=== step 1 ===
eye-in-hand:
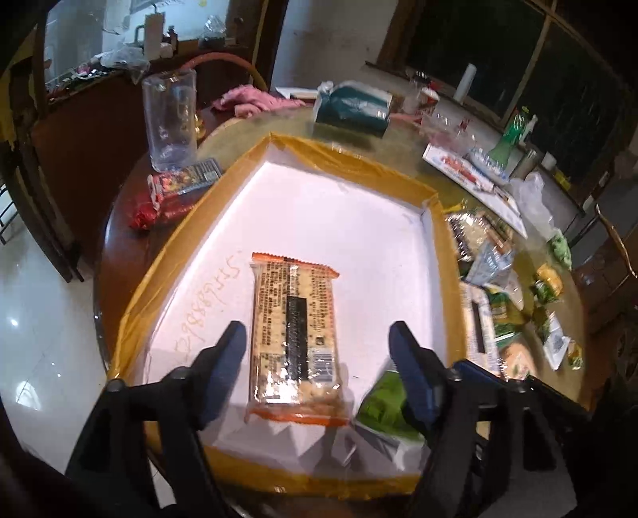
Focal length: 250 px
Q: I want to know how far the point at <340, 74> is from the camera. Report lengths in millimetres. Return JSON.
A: {"answer_mm": 1292}
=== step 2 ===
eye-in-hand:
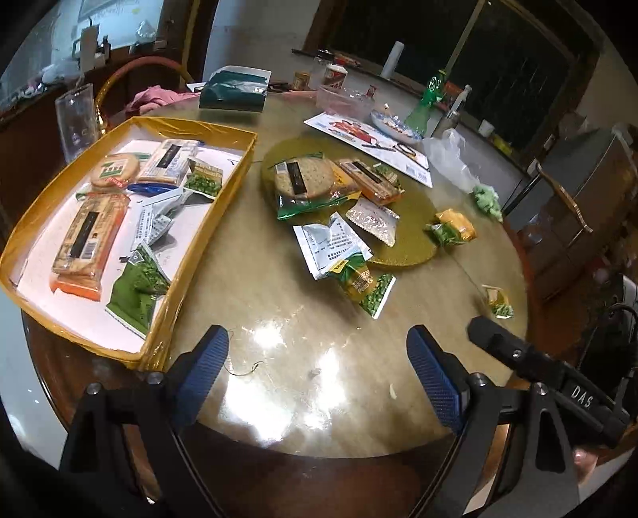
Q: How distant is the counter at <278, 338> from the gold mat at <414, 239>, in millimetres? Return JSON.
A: {"answer_mm": 242}
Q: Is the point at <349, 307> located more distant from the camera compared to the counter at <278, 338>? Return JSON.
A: {"answer": true}
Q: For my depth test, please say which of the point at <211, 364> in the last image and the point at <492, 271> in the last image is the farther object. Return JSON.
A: {"answer": "point at <492, 271> in the last image"}
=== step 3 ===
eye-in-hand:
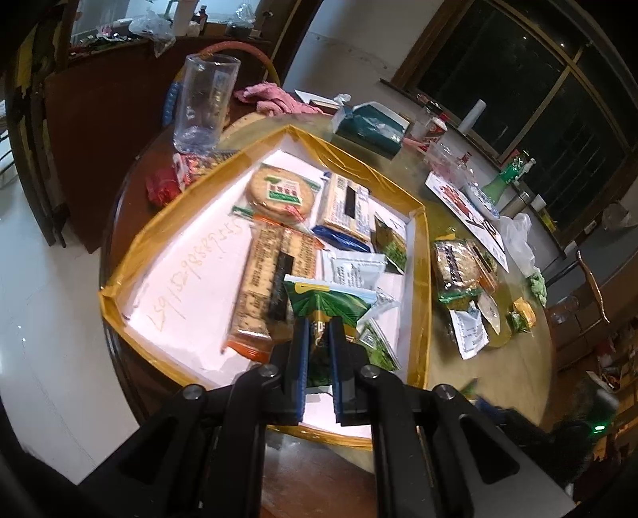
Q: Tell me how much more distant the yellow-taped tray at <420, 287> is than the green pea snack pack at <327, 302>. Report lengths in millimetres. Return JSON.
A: {"answer_mm": 100}
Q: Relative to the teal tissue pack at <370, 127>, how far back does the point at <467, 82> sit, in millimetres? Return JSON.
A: {"answer_mm": 617}
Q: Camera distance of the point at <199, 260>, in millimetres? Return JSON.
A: {"answer_mm": 176}
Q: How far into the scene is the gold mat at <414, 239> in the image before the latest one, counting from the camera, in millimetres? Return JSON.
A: {"answer_mm": 341}
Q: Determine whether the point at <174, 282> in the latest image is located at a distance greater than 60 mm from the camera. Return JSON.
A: {"answer": true}
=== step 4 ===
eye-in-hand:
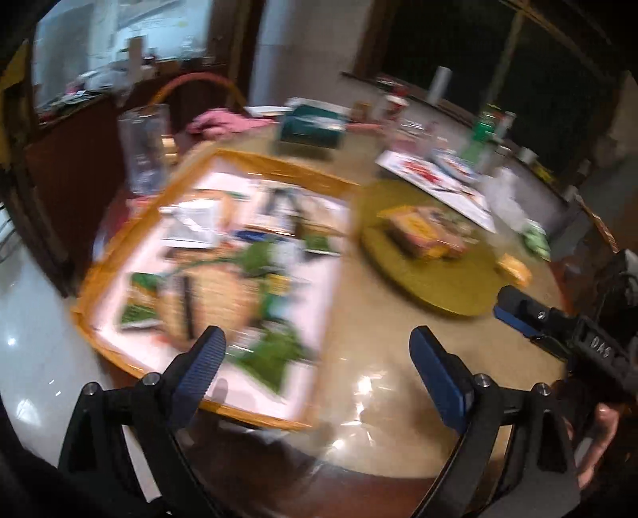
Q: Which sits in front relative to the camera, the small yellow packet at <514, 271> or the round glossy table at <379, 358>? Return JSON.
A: {"answer": "round glossy table"}
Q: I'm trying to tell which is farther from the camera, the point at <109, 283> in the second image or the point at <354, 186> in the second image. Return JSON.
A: {"answer": "point at <354, 186> in the second image"}
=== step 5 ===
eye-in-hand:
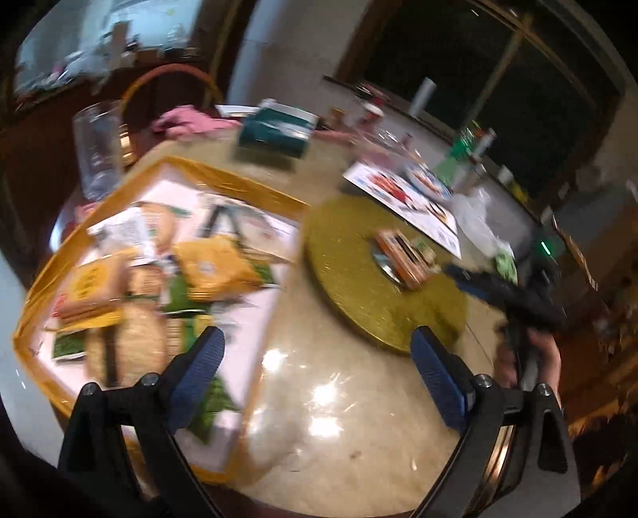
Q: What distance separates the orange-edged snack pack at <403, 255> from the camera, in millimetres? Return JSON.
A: {"answer_mm": 349}
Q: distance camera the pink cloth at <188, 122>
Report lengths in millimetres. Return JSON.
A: {"answer_mm": 426}
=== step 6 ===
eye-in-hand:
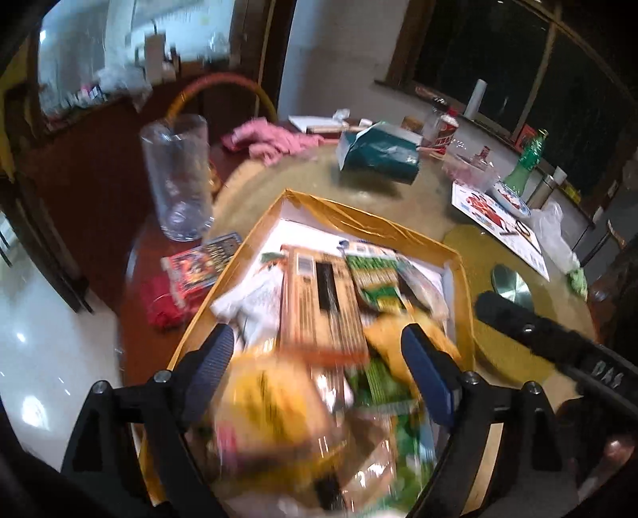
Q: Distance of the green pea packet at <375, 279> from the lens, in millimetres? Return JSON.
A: {"answer_mm": 201}
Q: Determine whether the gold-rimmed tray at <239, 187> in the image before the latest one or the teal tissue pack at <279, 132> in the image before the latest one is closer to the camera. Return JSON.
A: {"answer": "gold-rimmed tray"}
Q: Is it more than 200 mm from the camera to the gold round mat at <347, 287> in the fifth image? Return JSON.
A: {"answer": true}
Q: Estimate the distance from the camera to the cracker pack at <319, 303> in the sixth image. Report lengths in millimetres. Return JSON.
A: {"answer_mm": 167}
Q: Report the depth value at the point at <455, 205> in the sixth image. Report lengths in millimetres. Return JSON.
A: {"answer_mm": 416}
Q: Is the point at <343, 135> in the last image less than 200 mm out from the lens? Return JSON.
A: {"answer": false}
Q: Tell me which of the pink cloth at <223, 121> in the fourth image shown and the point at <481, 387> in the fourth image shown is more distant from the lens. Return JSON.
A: {"answer": "pink cloth at <223, 121> in the fourth image shown"}
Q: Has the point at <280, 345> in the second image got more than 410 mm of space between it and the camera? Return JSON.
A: {"answer": false}
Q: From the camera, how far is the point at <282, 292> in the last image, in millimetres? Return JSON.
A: {"answer_mm": 186}
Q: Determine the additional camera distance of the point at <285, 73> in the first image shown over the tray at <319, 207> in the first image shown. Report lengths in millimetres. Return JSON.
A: {"answer_mm": 1120}
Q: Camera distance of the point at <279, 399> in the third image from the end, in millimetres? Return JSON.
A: {"answer_mm": 173}
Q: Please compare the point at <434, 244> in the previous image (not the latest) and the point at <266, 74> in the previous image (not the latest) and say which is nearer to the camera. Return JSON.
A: {"answer": "point at <434, 244> in the previous image (not the latest)"}
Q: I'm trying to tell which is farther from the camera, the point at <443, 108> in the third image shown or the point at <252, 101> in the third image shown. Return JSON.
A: {"answer": "point at <443, 108> in the third image shown"}
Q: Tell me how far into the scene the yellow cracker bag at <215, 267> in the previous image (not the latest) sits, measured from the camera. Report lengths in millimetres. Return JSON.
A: {"answer_mm": 178}
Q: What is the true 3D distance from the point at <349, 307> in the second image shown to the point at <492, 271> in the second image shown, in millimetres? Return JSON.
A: {"answer_mm": 352}
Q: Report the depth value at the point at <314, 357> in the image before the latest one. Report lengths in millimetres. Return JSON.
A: {"answer_mm": 254}
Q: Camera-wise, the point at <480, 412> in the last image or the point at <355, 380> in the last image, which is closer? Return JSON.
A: {"answer": "point at <480, 412> in the last image"}
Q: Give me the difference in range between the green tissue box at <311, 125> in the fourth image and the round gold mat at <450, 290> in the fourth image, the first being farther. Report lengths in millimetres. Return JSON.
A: {"answer_mm": 127}
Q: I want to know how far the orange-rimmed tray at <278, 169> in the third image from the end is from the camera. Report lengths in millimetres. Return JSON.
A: {"answer_mm": 332}
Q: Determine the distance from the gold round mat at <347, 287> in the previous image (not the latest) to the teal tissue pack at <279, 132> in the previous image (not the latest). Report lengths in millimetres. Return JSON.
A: {"answer_mm": 314}
